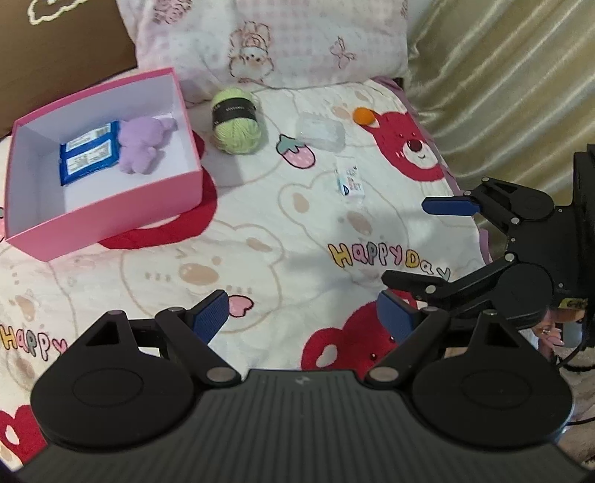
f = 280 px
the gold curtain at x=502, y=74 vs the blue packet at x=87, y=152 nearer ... blue packet
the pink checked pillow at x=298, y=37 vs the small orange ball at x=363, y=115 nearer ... pink checked pillow
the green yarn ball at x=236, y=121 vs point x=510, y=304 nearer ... point x=510, y=304
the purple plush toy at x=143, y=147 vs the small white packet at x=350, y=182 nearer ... purple plush toy
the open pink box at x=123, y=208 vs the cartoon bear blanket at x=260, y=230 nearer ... open pink box
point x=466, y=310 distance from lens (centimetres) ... 14.2
